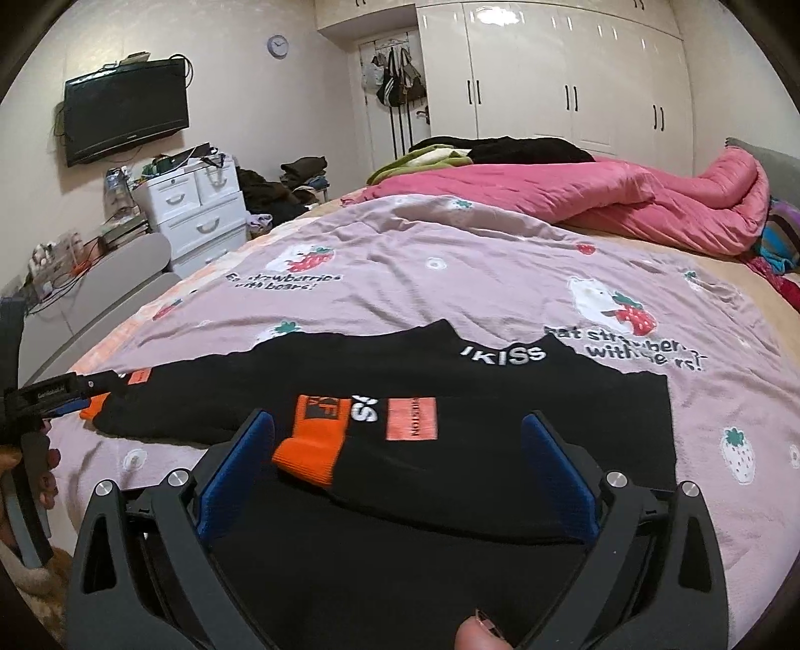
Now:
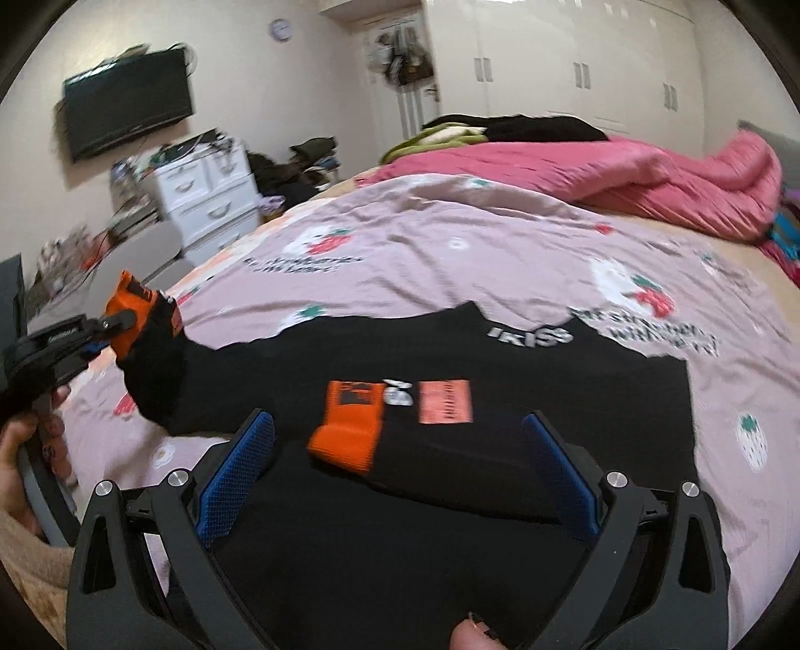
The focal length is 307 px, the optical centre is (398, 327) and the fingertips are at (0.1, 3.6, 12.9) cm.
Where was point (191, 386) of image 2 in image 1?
[165, 394]
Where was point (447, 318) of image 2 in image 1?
[419, 336]
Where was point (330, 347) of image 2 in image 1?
[301, 362]
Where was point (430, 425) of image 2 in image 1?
[394, 441]
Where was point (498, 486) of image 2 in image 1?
[461, 504]
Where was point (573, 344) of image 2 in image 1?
[547, 362]
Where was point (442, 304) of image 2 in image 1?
[415, 323]
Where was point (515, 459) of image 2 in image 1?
[480, 478]
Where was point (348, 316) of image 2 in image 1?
[321, 332]
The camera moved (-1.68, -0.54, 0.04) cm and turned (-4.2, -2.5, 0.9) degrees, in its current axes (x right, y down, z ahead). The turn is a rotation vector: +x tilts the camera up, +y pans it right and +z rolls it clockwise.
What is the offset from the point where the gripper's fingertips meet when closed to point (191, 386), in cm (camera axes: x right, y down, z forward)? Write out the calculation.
Same point in image 1: (165, 394)
Lens distortion: too large to triangulate
Depth by eye ≈ 26.8 cm
Right of the camera ≈ -22.1 cm
Down from the camera ≈ 6.3 cm
From the fingertips = (right, down, depth) - fingertips = (-22.1, 6.3, 26.8) - (0.1, 3.6, 12.9) = (-22.2, 2.7, 13.9) cm
Between the fingers? no
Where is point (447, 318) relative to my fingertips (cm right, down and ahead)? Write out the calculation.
Same point in image 1: (419, 336)
Lens distortion: small
Without the rotation = (419, 336) rotated by (4.2, 2.5, -0.9) degrees = (432, 313)
Parallax in x = 432 - 447 = -15 px
Pixels from centre = 432 - 398 = 34 px
Depth = (focal length * move right - pixels from centre * move ahead) / parallax = (307 * (-1.68) - 34 * 0.04) / (-15) = (-515.76 - 1.36) / (-15) = -517.12 / (-15) = 34.5 cm
Right of the camera = (x - centre x) * depth / focal length = (447 - 398) * 34.5 / 307 = 5.5 cm
Down from the camera = (y - centre y) * depth / focal length = (318 - 327) * 34.5 / 307 = -1.0 cm
From the fingertips = (right, down, depth) - fingertips = (5.5, -1.0, 34.5) - (0.1, 3.6, 12.9) = (5.4, -4.6, 21.6) cm
Between the fingers? no
